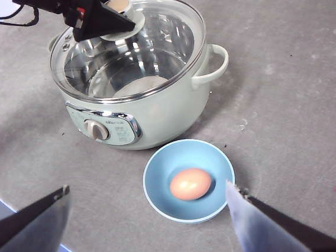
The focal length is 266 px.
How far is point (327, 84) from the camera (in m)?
0.46
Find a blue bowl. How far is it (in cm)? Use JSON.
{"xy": [158, 201], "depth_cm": 36.3}
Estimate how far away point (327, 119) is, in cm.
42.4
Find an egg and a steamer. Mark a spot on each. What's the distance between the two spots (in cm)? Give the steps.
Egg: pixel (189, 184), depth: about 36.5 cm
Steamer: pixel (158, 113), depth: about 36.5 cm
Gap across the image: about 10.6 cm
Depth gap = 36.5 - 36.5 = 0.0 cm
Straight-line distance = sqrt(gap across the image^2 + depth gap^2) = sqrt(10.6^2 + 0.0^2) = 10.6 cm
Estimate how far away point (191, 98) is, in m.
0.38
